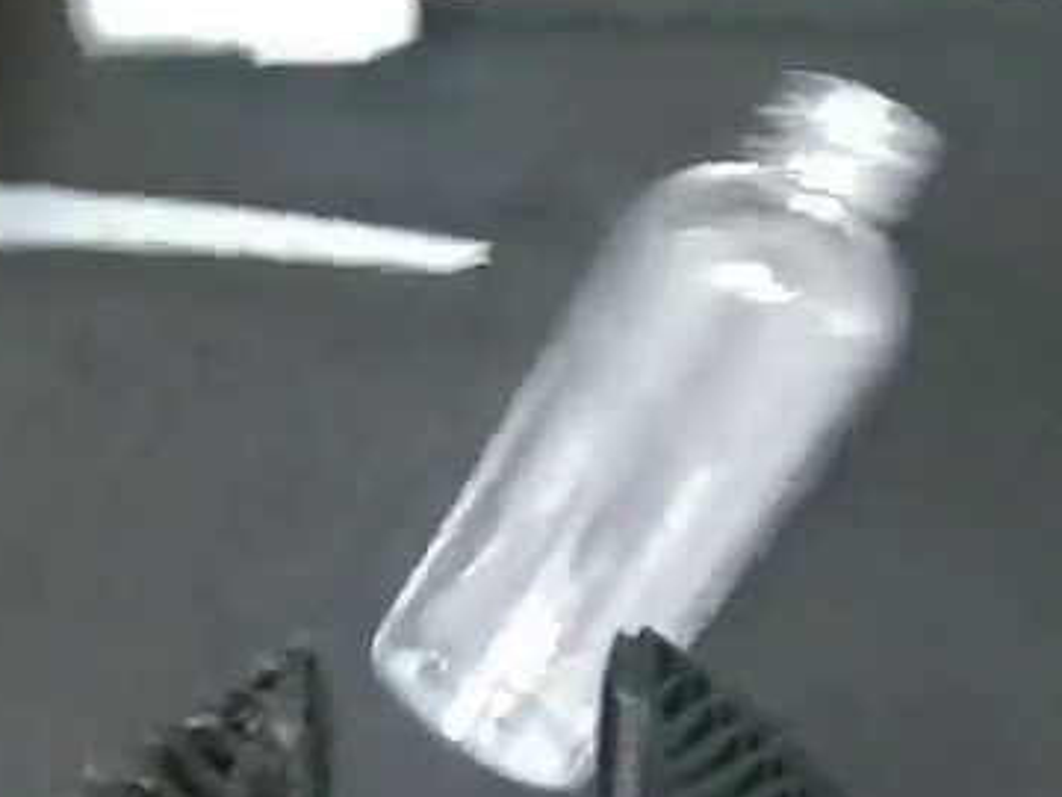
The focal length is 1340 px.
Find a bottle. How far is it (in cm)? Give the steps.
Position in the image: (727, 337)
Endpoints: (556, 340), (789, 501)
Span in the image = √((789 − 556)² + (501 − 340)²) = 283 px
Physical span ≈ 4.2 cm
Distance from the camera = focal length × physical span / span in the image = 1340 × 4.2 / 283 = 19.9 cm
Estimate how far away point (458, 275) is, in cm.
21.9
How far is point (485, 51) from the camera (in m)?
0.208
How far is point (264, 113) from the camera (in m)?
0.209
